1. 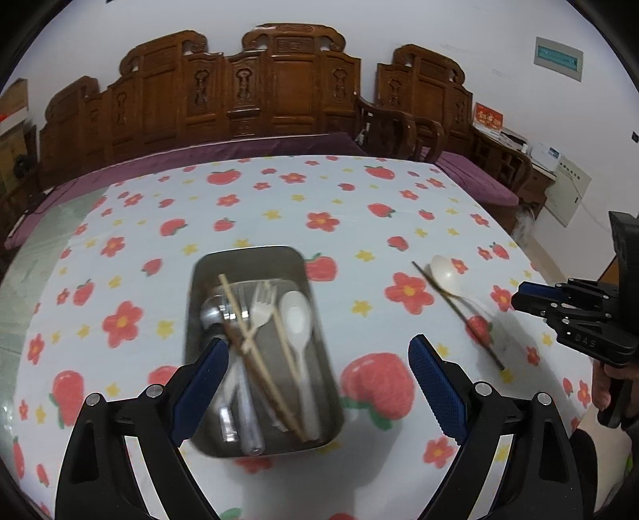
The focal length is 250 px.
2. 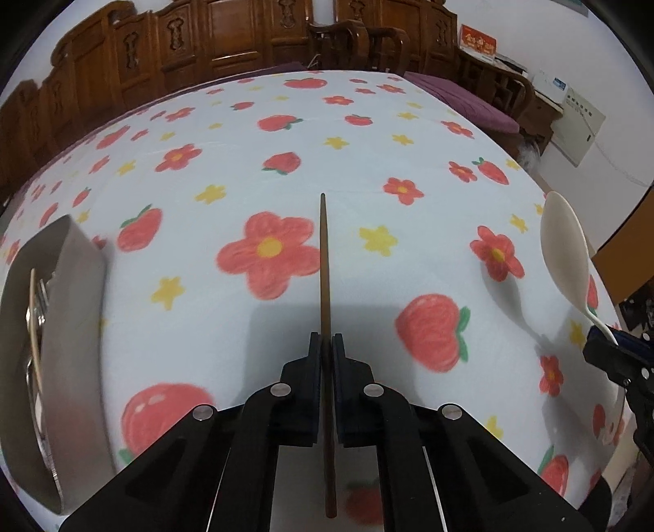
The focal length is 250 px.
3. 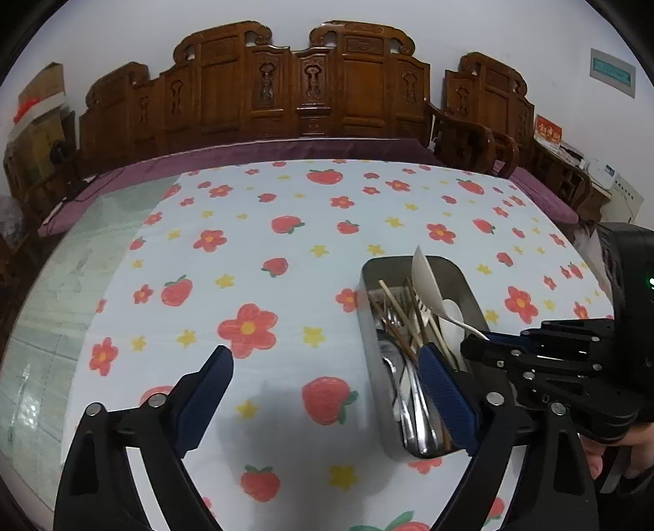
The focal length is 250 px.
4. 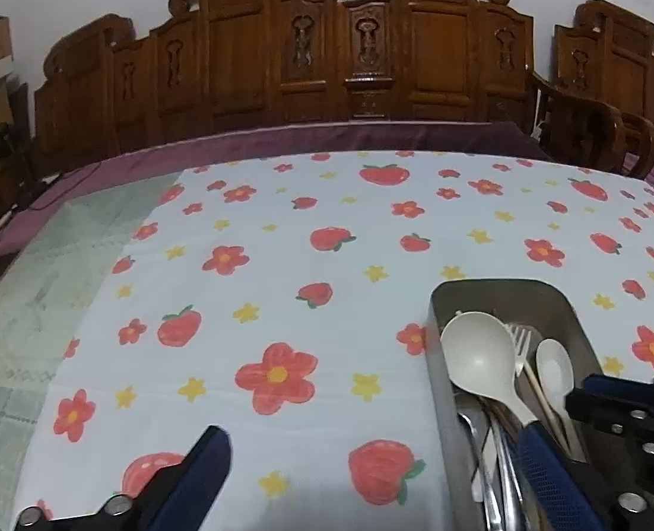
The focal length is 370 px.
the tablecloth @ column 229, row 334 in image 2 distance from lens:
132 mm.
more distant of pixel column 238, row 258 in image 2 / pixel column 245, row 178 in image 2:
Pixel column 245, row 178 in image 2.
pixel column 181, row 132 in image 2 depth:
256 mm.
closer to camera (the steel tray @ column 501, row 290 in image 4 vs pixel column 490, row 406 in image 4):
Pixel column 490, row 406 in image 4.
